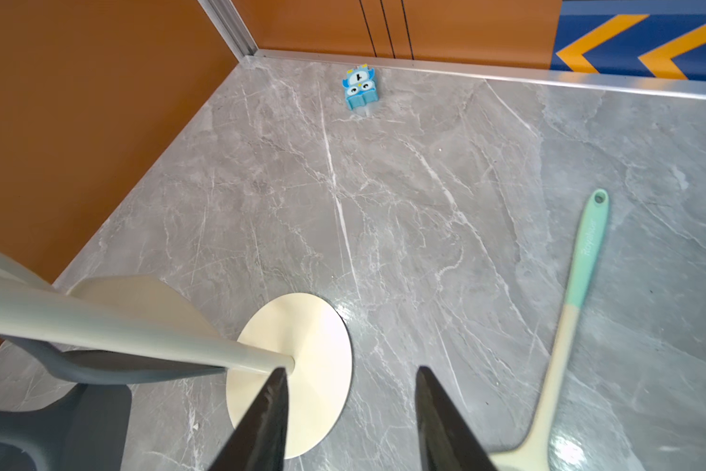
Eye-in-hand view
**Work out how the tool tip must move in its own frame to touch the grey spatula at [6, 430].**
left 6.6 inches, down 2.8 inches, forward 1.1 inches

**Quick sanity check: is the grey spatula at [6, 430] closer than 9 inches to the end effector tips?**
yes

